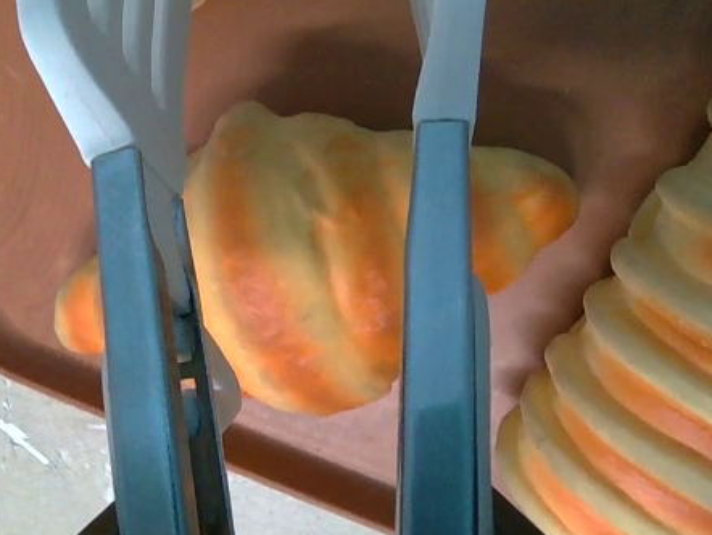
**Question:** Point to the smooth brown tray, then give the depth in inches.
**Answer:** x=316, y=53, 6.7 inches

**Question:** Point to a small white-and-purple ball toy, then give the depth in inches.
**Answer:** I don't see the small white-and-purple ball toy anywhere in the frame.

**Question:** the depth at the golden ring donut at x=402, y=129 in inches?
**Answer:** I can't find the golden ring donut in this picture.

